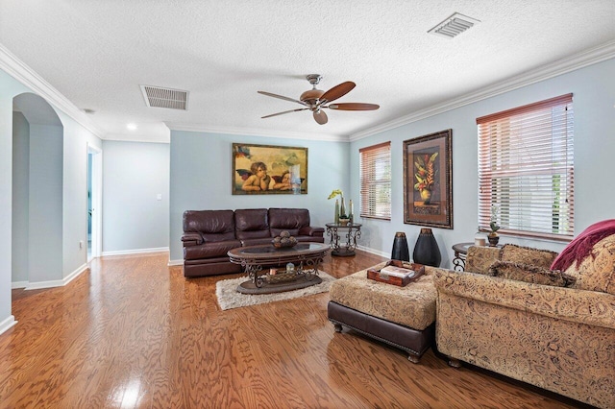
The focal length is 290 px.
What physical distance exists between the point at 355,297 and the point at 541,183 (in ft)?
8.14

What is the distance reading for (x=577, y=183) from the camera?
2.81 meters

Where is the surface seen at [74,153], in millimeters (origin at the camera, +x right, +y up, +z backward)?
(-3495, 771, -4328)

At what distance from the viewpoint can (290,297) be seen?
3.39m

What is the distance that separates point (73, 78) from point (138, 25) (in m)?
1.61

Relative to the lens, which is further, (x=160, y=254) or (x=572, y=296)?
(x=160, y=254)

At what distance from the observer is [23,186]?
378 cm

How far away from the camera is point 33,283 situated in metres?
3.78

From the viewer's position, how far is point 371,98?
396 centimetres

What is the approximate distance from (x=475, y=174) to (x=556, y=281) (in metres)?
2.47

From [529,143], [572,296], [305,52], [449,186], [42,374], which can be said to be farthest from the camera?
[449,186]

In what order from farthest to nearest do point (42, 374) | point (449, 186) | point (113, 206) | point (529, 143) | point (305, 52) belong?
point (113, 206)
point (449, 186)
point (529, 143)
point (305, 52)
point (42, 374)

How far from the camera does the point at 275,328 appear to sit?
2629 millimetres

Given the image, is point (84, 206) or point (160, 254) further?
point (160, 254)

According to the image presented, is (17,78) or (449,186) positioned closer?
(17,78)

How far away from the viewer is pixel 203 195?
544 cm

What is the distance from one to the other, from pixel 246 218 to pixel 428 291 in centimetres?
370

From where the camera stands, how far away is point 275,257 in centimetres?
354

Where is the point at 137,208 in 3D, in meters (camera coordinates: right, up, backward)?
(-3.61, -0.09, -6.15)

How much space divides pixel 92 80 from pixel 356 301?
372 cm

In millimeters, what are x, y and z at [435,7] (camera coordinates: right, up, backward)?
(915, 1409, -2059)

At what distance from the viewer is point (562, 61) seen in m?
2.87

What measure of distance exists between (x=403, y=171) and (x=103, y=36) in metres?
4.32
